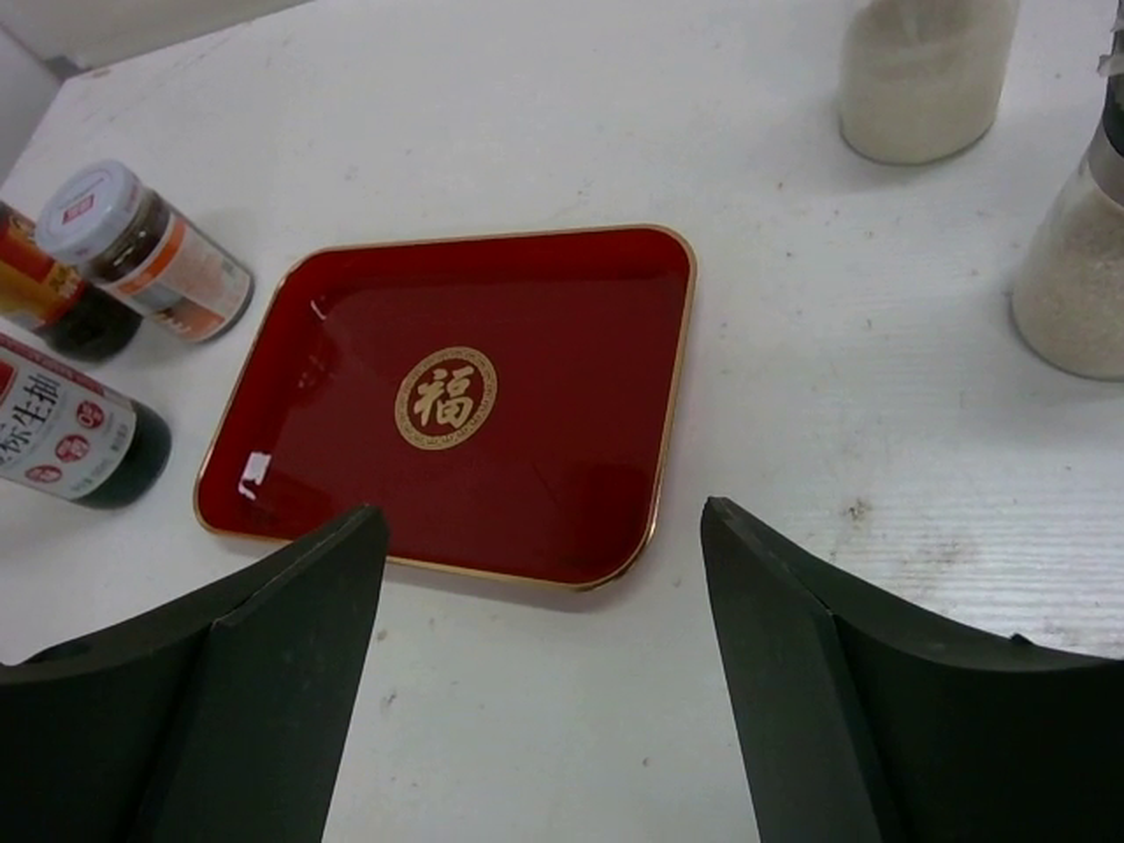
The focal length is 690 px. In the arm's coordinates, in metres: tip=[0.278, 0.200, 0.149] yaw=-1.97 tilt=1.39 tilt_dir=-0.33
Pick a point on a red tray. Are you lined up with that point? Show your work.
Red tray: pixel (478, 387)
Going straight down, the gripper lands at: (680, 637)
Gap right in the picture: about -0.083 m
Gap up in the picture: about 0.122 m
Picture right, in the arm's axes = (cos(yaw), sin(yaw)) = (cos(-1.97), sin(-1.97)) = (-0.389, -0.921)
Picture up, in the arm's axes = (-sin(yaw), cos(yaw)) = (0.921, -0.389)
Move = gap right * picture right + gap up * picture up = -0.083 * (-0.389, -0.921) + 0.122 * (0.921, -0.389) = (0.145, 0.029) m
New position = tip + move = (0.278, 0.200) + (0.145, 0.029) = (0.423, 0.229) m
Length of the move = sqrt(0.145^2 + 0.029^2) = 0.148 m
Lined up (within 0.02 m)? 0.148 >= 0.02, so no
